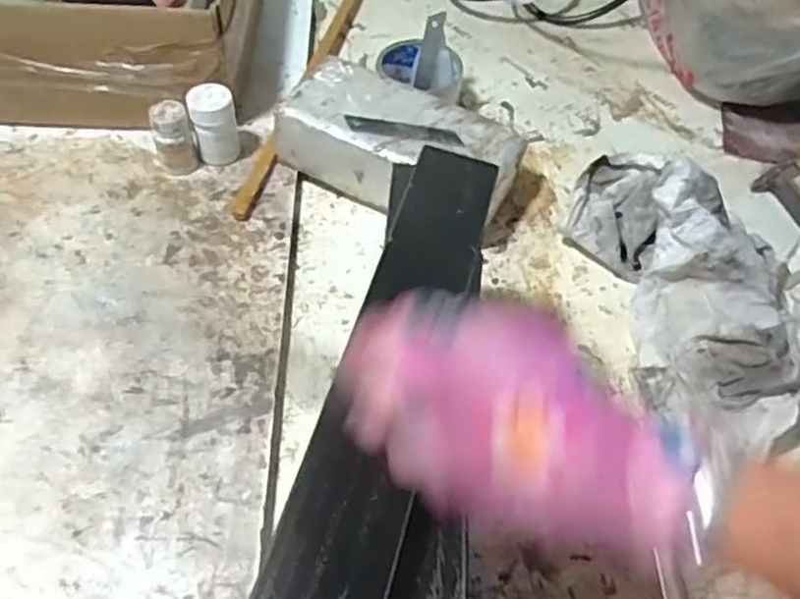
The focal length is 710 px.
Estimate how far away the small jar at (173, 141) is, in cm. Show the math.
Endpoints: (163, 100), (183, 174)
Actual span: about 6.7 cm
Apparent span = sqrt((183 - 163)^2 + (174 - 100)^2) = 77 px
Distance = focal length * actual span / apparent span = 710 * 6.7 / 77 = 61.8 cm
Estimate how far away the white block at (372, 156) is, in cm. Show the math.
Endpoints: (281, 101), (507, 195)
Actual span: about 21.9 cm
Apparent span = sqrt((507 - 281)^2 + (195 - 101)^2) = 245 px
Distance = focal length * actual span / apparent span = 710 * 21.9 / 245 = 63.5 cm
